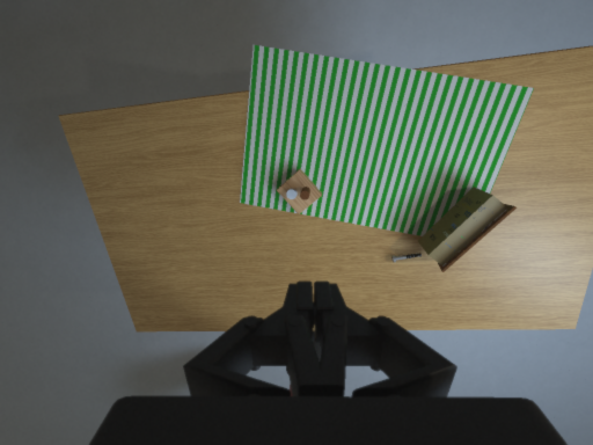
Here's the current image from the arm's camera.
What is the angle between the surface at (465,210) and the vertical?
roughly 0 deg
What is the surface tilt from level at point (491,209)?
roughly 0 deg
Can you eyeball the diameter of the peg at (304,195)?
roughly 1.6 centimeters
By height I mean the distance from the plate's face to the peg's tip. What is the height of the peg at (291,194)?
roughly 0.8 centimeters
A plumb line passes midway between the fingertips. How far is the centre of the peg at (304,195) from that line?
roughly 5.3 centimeters
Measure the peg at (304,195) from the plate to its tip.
roughly 3.2 centimeters
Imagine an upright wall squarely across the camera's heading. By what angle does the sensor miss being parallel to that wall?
roughly 69 deg
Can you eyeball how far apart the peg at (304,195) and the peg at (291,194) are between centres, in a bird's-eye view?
roughly 2.6 centimeters
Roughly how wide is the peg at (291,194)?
roughly 1.8 centimeters
